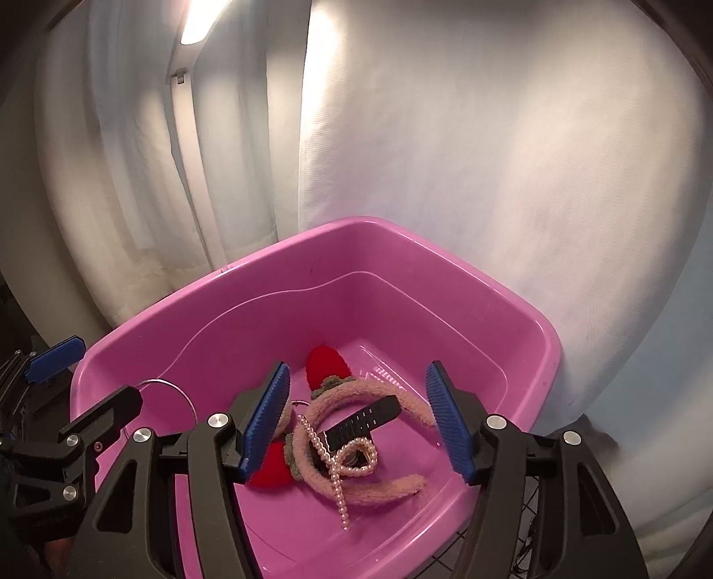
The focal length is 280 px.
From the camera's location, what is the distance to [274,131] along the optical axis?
305mm

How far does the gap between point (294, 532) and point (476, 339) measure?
0.891 ft

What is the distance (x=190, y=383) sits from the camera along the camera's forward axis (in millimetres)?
237

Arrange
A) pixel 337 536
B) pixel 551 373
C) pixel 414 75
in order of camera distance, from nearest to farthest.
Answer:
1. pixel 551 373
2. pixel 414 75
3. pixel 337 536

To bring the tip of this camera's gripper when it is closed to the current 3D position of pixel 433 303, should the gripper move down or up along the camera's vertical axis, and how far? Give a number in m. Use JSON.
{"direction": "up", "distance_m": 0.036}

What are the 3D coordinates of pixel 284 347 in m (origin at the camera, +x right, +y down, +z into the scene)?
(-0.085, 0.050, 0.309)

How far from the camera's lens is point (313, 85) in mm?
178

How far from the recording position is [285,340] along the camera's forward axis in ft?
1.000

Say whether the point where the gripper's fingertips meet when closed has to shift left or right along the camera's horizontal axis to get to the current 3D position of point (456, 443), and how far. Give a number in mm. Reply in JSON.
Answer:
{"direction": "right", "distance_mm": 31}

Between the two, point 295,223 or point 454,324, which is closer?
point 454,324

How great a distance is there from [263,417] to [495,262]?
0.236 metres

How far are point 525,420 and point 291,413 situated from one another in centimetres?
24.5

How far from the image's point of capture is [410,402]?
29.6 centimetres

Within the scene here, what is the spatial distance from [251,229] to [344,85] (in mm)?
337

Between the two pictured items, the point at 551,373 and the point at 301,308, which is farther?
the point at 301,308

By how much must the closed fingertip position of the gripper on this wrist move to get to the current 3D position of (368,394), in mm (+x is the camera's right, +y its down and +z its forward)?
(12, 68, 177)

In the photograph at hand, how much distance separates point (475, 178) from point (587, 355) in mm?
179

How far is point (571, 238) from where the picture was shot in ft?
0.453

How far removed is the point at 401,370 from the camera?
34.6 cm

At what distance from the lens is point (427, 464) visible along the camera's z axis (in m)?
0.264

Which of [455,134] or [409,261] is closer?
[455,134]

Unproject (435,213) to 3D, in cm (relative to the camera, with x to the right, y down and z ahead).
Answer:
(8.1, -9.4, 26.6)

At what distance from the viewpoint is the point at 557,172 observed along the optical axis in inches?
5.26

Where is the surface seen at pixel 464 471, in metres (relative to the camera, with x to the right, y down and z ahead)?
(0.032, 0.050, 0.066)

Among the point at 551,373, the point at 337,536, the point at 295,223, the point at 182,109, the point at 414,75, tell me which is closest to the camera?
the point at 551,373

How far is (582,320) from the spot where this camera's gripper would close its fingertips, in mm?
155

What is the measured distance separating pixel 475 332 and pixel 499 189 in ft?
0.436
